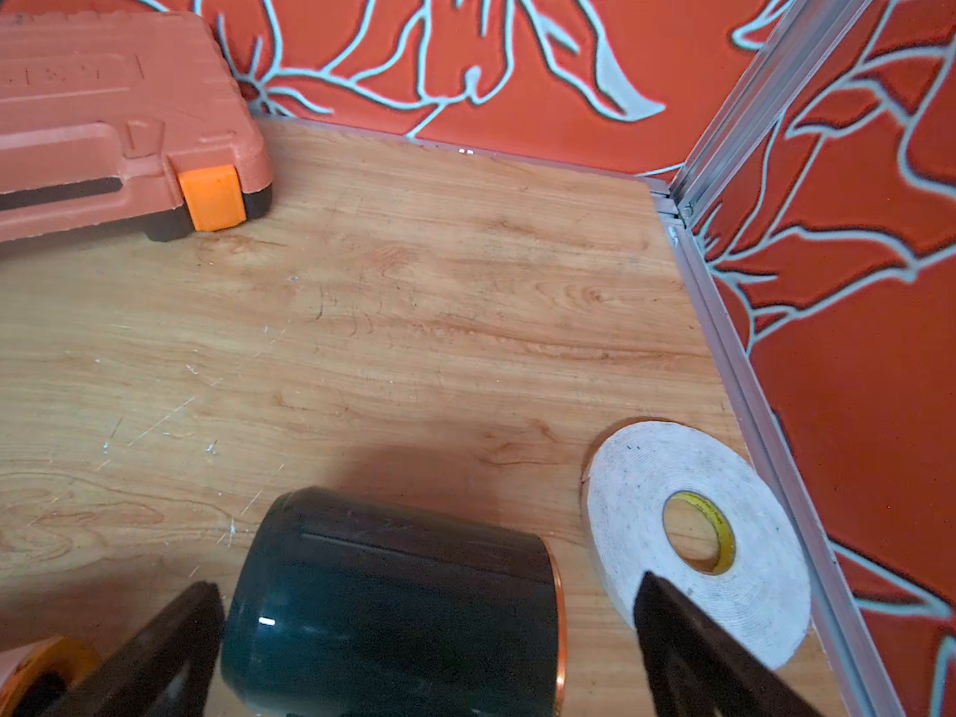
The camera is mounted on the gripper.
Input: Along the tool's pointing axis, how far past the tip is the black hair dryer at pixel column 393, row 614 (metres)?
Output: ~0.030 metres
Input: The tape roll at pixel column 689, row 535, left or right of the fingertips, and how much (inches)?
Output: 5.8 inches to the right
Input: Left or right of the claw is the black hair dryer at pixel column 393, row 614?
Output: left
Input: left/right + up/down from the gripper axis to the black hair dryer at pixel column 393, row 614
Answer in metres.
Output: 0.013 metres to the left, 0.047 metres down
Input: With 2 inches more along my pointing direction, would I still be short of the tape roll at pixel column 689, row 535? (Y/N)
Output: Y
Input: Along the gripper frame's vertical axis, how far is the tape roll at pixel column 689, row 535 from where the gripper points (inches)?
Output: 4.3 inches down
